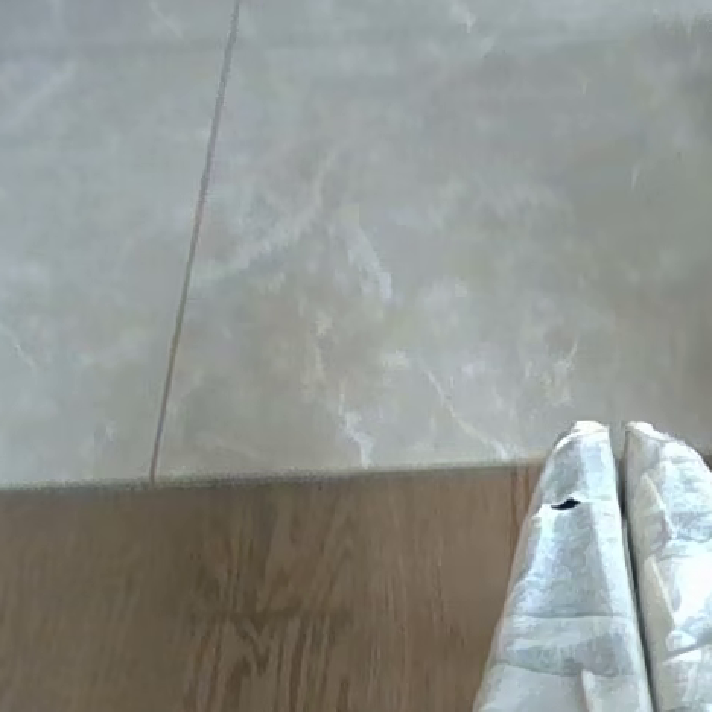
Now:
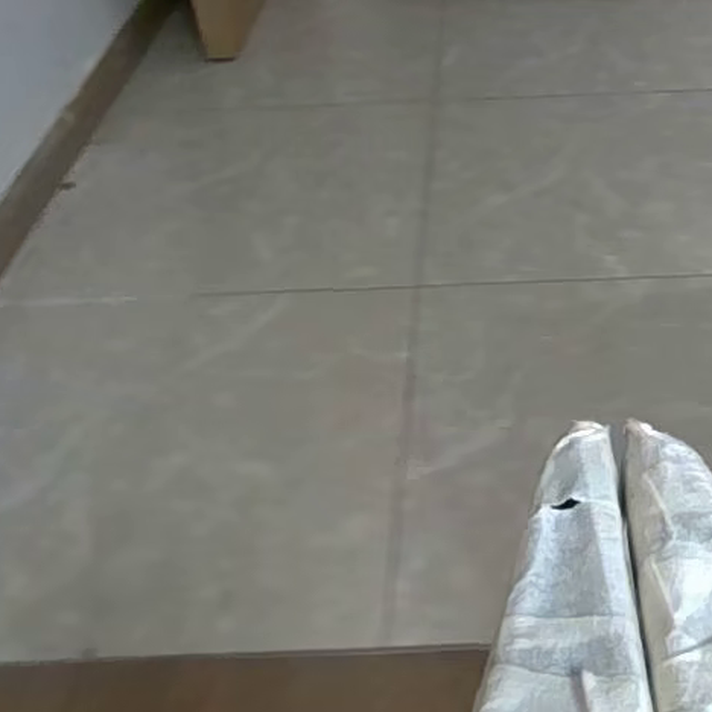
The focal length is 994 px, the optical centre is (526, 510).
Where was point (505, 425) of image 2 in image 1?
[312, 217]
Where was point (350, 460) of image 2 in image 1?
[134, 261]
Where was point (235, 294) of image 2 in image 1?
[19, 53]
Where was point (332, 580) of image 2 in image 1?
[101, 404]
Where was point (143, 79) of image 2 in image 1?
out of view
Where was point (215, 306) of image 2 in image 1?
out of view
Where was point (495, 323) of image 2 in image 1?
[314, 89]
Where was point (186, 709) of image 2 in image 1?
out of view
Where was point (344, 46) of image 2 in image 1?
out of view
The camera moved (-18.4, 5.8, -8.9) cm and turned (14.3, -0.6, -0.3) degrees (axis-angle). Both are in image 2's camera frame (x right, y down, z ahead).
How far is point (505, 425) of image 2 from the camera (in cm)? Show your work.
Match in image 1: (312, 217)
Lens distortion: small
With the camera's turn undone = (312, 217) rotated by (-14.3, 0.6, 0.3) degrees = (332, 472)
Disparity in x = 332 - 505 = -173 px
Pixels from centre = 332 - 526 = -194 px
Depth = (focal length * move right - pixels from centre * move ahead) / disparity = (994 * (-18.4) - (-194) * (-8.9)) / (-173) = (-18289.6 - 1726.6) / (-173) = -20016.2 / (-173) = 115.7 cm
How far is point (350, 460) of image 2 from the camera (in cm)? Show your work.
Match in image 1: (134, 261)
Lens distortion: small
With the camera's turn undone = (134, 261) rotated by (-14.3, 0.6, 0.3) degrees = (158, 513)
Disparity in x = 158 - 350 = -192 px
Pixels from centre = 158 - 526 = -368 px
Depth = (focal length * move right - pixels from centre * move ahead) / disparity = (994 * (-18.4) - (-368) * (-8.9)) / (-192) = (-18289.6 - 3275.2) / (-192) = -21564.8 / (-192) = 112.3 cm
